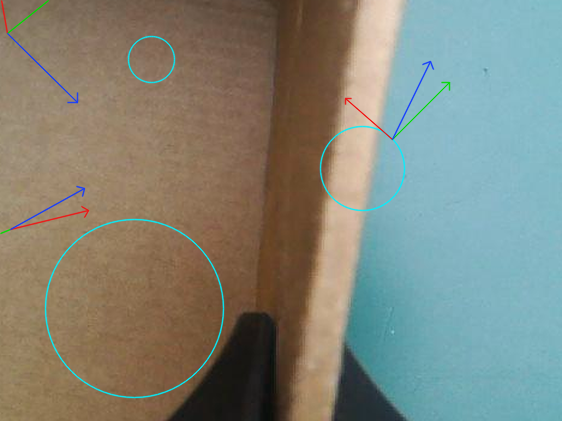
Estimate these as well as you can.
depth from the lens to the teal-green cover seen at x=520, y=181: 0.290 m
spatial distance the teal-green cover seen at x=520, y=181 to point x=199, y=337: 0.188 m
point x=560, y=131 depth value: 0.290 m
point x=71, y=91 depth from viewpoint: 0.166 m
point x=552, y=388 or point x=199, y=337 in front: point x=199, y=337
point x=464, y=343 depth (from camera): 0.286 m
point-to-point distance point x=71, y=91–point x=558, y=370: 0.246 m
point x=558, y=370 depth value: 0.282 m
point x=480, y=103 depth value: 0.294 m
